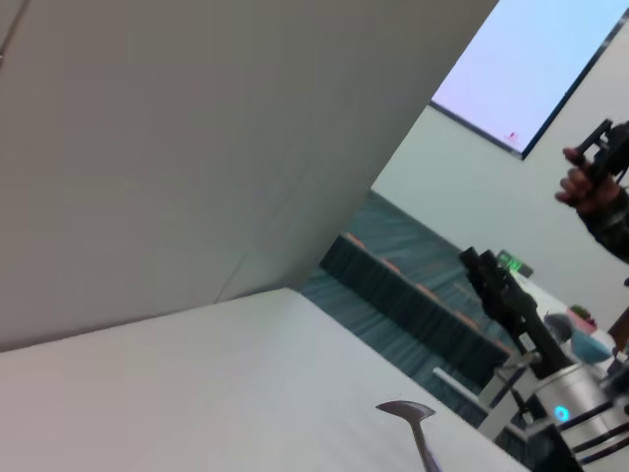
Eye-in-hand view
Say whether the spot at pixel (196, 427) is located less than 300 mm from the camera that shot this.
no
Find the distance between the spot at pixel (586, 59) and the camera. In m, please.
approximately 4.049 m
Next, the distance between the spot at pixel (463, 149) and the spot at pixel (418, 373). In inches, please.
approximately 92.5 in
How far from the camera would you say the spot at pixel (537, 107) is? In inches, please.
approximately 165.4 in
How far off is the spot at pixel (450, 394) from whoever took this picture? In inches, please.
approximately 103.7 in
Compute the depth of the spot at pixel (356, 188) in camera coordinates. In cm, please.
approximately 89.0 cm
